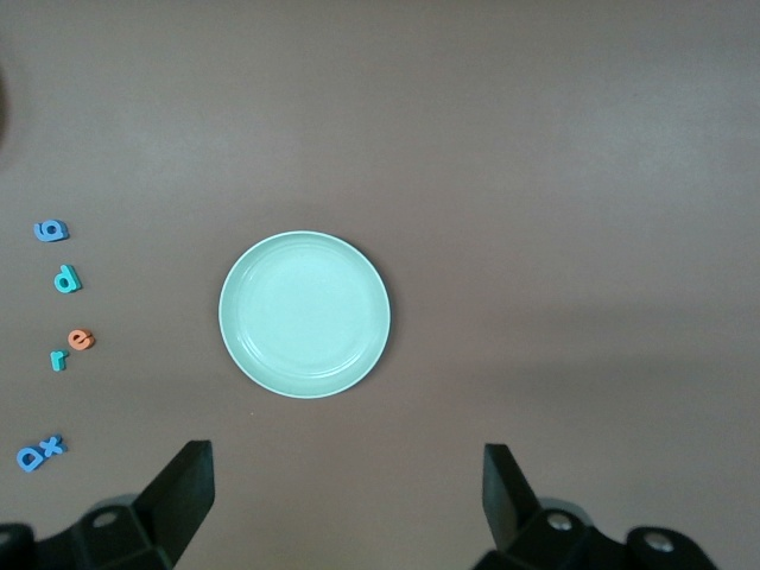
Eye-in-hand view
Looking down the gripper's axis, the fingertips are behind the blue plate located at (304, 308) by 39.0 centimetres.
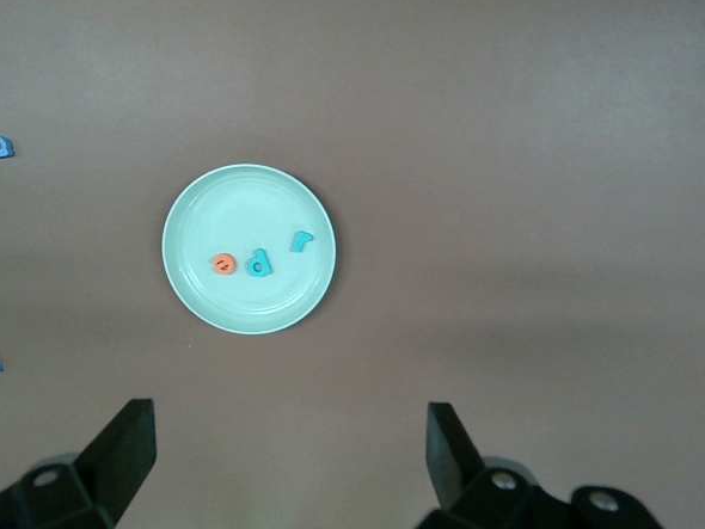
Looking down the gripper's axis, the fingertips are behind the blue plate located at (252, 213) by 38.4 centimetres.
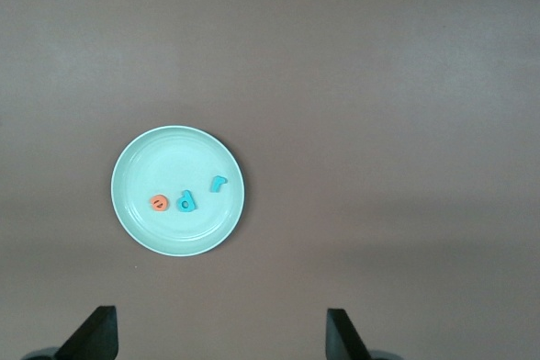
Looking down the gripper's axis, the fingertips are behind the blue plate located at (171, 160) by 38.5 centimetres.
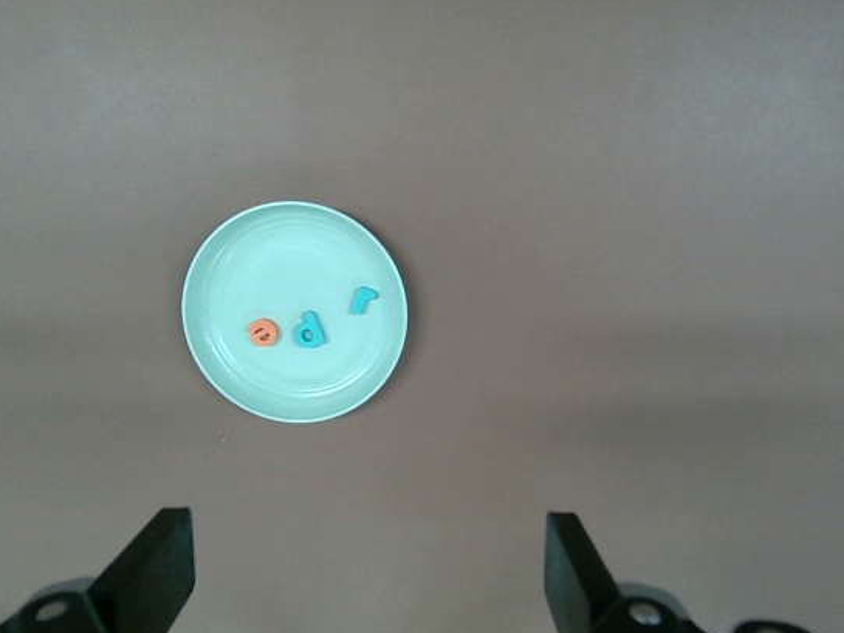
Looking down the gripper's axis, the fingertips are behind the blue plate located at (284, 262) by 38.3 centimetres.
